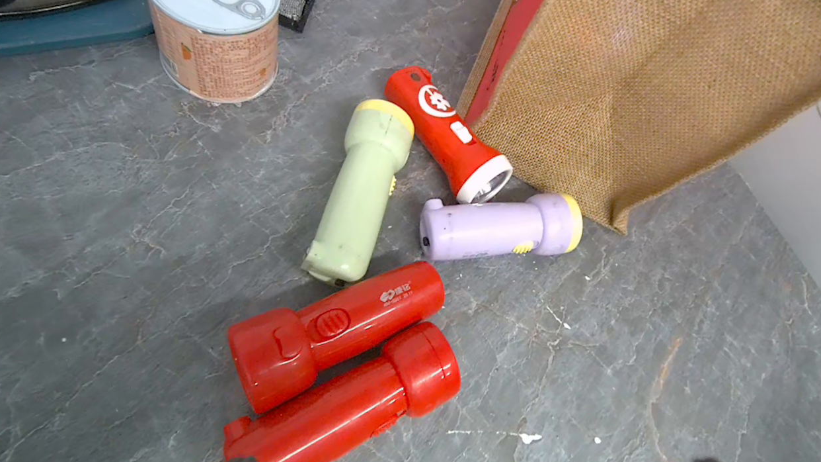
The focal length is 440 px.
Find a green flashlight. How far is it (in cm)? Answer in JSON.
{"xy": [379, 132], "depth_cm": 30.0}
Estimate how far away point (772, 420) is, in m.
0.393
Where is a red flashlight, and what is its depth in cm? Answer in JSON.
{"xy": [475, 165], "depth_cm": 32.4}
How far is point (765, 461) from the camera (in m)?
0.372
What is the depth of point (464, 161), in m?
0.328
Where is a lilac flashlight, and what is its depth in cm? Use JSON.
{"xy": [537, 226], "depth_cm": 33.1}
